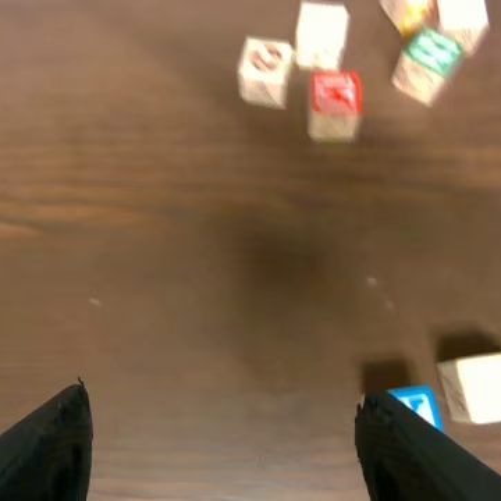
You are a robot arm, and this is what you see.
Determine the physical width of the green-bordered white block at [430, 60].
Approximately 3.4 cm.
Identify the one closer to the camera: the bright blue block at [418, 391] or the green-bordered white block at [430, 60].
The bright blue block.
